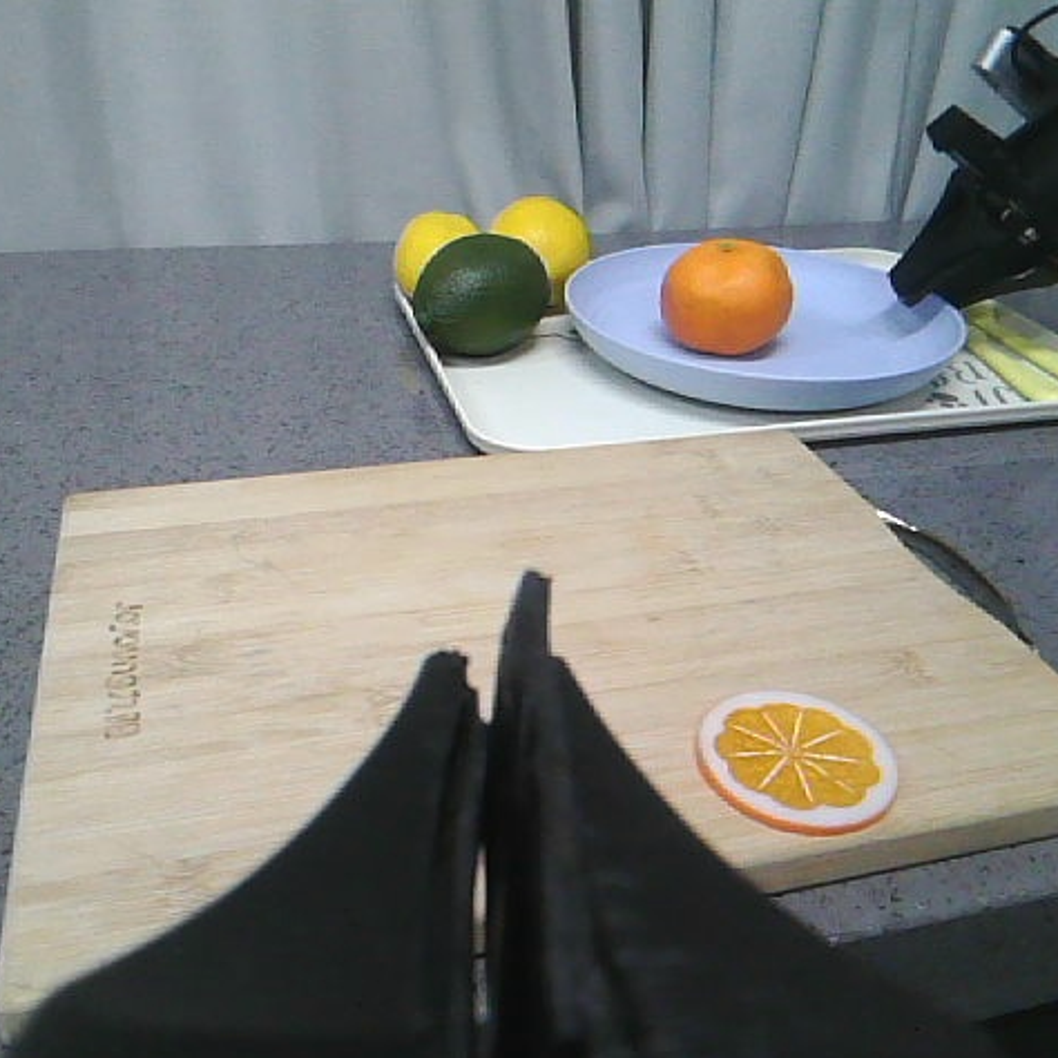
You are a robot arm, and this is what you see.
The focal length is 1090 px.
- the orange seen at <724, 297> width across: 7.0cm.
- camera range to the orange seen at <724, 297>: 59.4cm.
